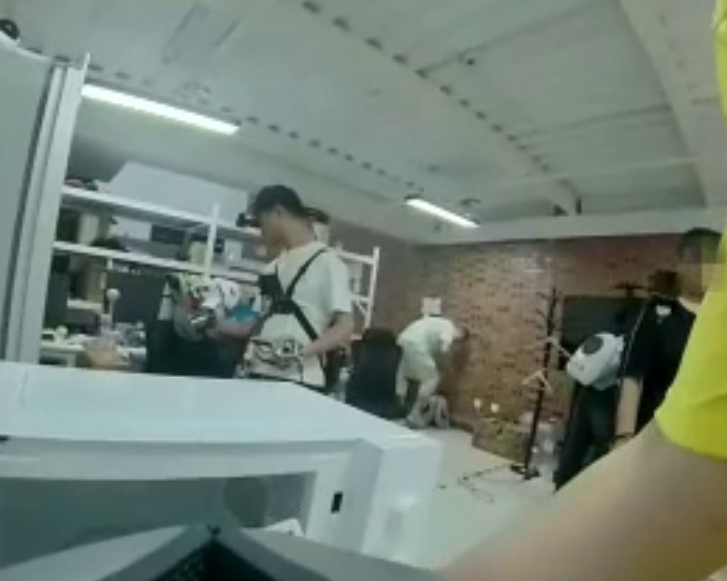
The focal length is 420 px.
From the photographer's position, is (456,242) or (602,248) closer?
(602,248)

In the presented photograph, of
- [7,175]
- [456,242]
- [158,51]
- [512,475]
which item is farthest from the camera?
[456,242]

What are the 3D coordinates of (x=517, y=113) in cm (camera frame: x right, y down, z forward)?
(124.7, -135.7, 332.2)

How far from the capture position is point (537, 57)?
2.590 metres

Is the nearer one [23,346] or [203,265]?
[23,346]

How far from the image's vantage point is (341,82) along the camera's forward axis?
305.3 centimetres

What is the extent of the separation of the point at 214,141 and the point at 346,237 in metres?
1.945

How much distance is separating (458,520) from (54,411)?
9.743ft

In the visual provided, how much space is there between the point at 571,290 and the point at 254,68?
3.897 m

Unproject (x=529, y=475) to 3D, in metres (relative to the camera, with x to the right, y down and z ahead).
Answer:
(1.608, 1.672, 3.878)

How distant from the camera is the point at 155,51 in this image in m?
2.540

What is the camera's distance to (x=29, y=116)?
0.482 m

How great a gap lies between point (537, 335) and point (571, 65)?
294.7cm

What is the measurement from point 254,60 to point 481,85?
1604 millimetres

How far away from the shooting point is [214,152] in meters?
3.787

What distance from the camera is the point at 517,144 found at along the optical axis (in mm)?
3871

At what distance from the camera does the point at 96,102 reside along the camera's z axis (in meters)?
2.937

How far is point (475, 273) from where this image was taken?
208.10 inches

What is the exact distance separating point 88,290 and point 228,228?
126.2 cm

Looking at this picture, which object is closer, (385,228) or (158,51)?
(158,51)

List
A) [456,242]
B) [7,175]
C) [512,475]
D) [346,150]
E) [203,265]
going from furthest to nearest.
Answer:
1. [456,242]
2. [346,150]
3. [512,475]
4. [203,265]
5. [7,175]

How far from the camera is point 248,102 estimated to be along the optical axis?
3.353 meters

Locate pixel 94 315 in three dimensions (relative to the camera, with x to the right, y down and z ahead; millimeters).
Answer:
(-1910, 173, 2617)
